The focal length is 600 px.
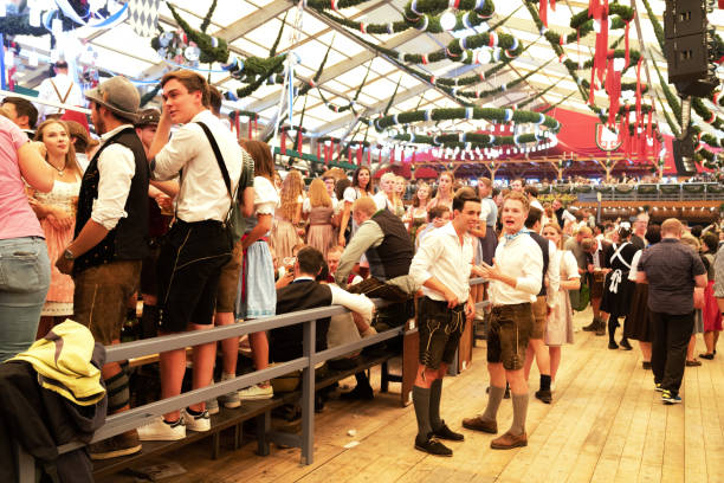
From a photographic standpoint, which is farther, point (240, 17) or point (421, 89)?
point (421, 89)

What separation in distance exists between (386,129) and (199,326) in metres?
16.0

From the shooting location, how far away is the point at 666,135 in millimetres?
28641

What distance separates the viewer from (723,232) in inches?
520

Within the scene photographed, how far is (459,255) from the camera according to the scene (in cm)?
347

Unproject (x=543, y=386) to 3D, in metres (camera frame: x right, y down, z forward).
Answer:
(1.45, 1.16, 4.75)

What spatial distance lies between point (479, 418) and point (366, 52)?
1678 cm

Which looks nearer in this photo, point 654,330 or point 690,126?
point 654,330

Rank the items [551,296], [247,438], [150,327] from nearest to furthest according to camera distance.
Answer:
[150,327]
[247,438]
[551,296]

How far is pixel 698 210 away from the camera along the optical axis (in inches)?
898

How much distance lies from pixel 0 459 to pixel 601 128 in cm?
1597

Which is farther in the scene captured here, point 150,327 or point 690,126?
point 690,126

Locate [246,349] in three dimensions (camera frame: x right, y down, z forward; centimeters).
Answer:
(-68, 64, 353)

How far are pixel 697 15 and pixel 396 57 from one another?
9.11 meters

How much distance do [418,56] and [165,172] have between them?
1105 cm

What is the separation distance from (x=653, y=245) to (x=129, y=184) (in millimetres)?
4506

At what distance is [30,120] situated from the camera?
3205mm

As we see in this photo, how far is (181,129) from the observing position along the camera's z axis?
234 centimetres

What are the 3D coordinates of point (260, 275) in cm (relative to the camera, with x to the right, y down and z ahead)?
(-54, 18, 320)

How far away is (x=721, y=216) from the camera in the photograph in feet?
64.7

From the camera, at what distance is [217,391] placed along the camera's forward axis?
8.24 feet

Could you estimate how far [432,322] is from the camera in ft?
11.3

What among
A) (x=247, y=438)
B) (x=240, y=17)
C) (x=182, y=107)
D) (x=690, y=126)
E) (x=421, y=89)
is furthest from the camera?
(x=421, y=89)
